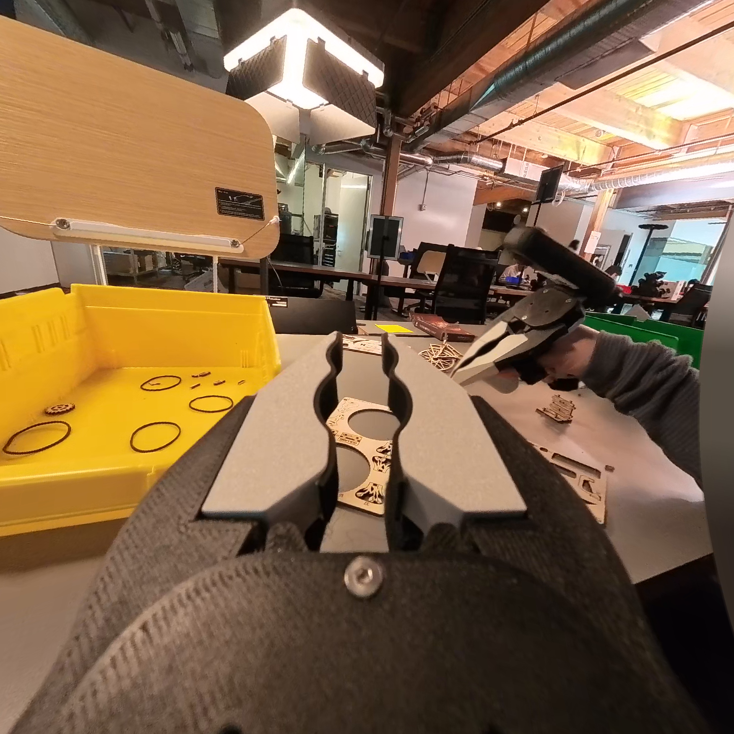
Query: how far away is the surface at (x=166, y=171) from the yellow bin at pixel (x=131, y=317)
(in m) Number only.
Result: 0.22
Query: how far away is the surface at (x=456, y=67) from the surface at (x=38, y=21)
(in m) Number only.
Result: 4.22
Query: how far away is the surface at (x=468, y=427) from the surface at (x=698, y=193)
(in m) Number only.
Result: 7.80
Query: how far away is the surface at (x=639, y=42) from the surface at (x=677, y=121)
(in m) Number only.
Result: 3.96
